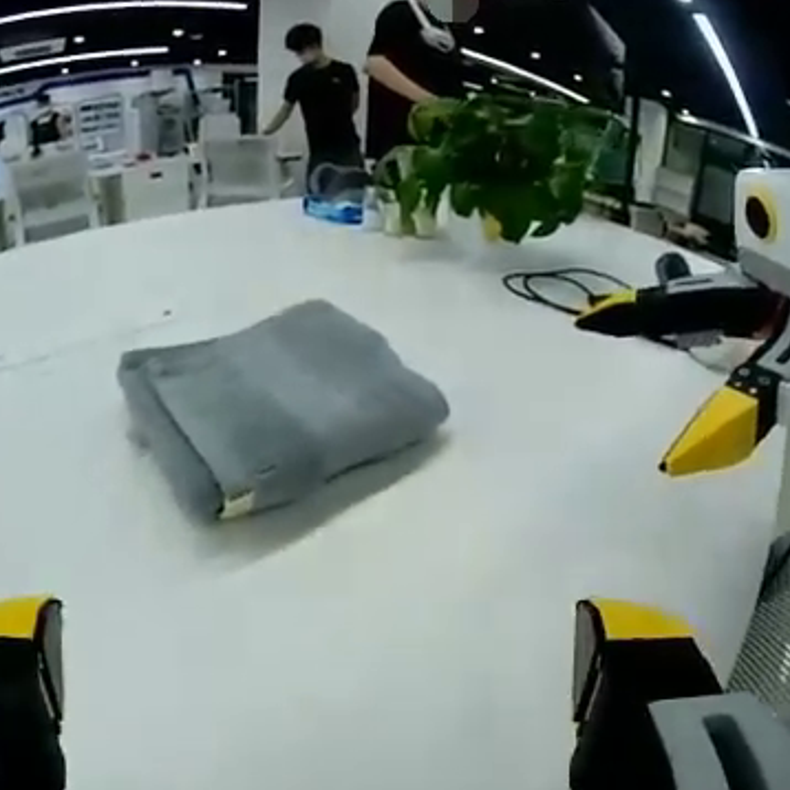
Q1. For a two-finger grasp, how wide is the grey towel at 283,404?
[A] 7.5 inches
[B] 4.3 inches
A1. A

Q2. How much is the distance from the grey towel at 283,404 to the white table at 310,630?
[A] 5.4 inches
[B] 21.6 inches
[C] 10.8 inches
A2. A

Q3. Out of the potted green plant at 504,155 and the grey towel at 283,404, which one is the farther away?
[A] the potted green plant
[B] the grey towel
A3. A

